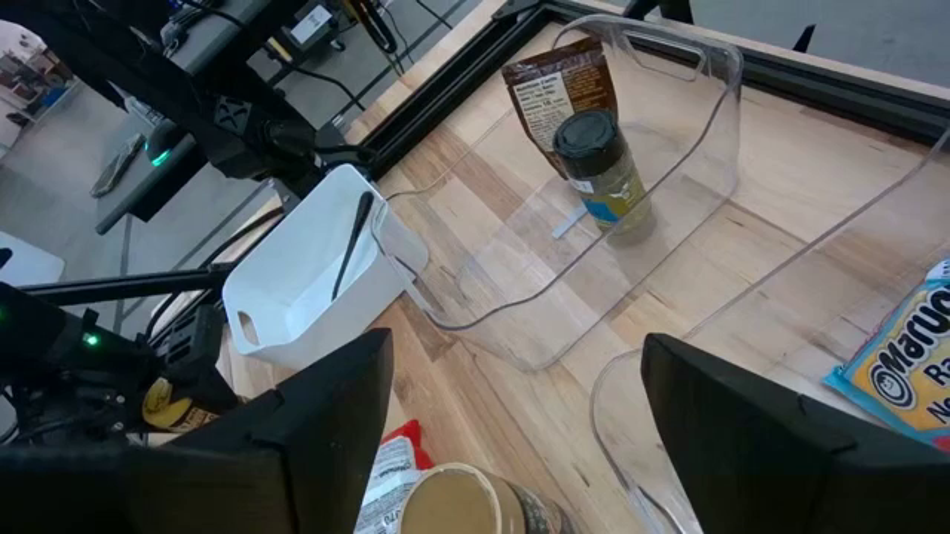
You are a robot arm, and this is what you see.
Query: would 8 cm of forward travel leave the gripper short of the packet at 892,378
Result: yes
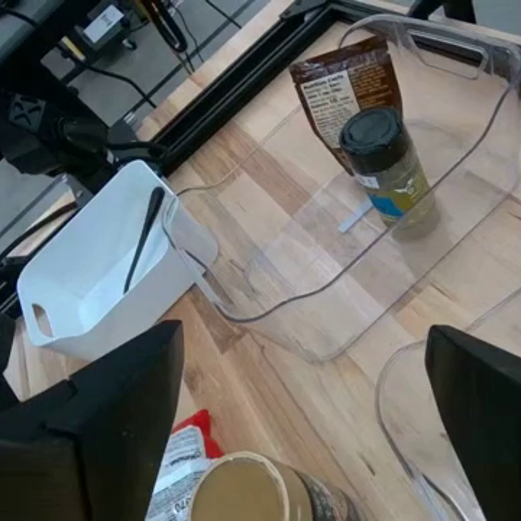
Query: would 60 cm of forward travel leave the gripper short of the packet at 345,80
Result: no
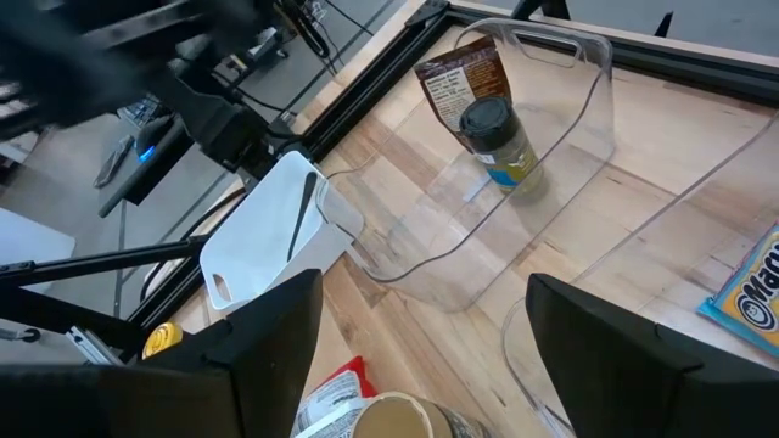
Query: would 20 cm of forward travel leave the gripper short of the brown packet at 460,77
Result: yes
